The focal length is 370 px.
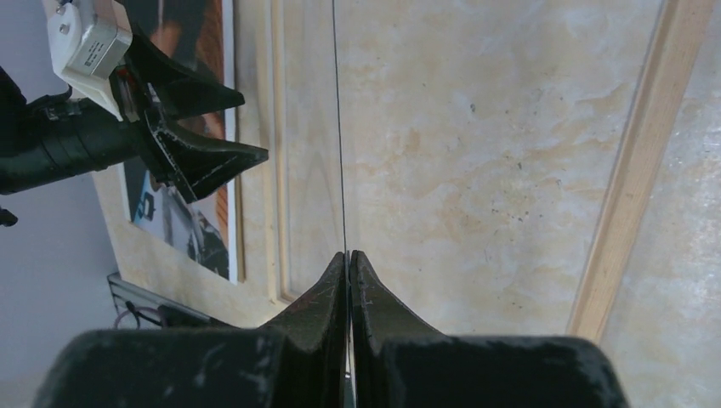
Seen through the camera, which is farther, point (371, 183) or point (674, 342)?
point (371, 183)

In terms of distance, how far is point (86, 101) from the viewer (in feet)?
0.923

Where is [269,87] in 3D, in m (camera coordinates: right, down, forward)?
(-0.096, -0.126, 0.388)

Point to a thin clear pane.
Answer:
(338, 127)

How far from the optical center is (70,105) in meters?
0.278

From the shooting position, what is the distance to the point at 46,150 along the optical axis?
27.5 cm

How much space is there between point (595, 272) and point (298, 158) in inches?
11.32

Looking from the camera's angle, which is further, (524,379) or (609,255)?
(609,255)

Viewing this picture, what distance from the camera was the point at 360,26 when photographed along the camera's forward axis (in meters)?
0.313

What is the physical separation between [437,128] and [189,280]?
1.612ft

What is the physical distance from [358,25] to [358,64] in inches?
1.24

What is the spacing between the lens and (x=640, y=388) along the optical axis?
26.9 centimetres

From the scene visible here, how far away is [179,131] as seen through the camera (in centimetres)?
28.2

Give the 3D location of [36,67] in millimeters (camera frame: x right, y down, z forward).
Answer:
(-583, -250, 653)

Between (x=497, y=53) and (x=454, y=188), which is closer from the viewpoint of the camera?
(x=497, y=53)

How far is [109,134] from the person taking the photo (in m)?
0.285

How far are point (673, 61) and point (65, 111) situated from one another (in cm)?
41.2

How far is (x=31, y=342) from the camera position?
0.690 metres
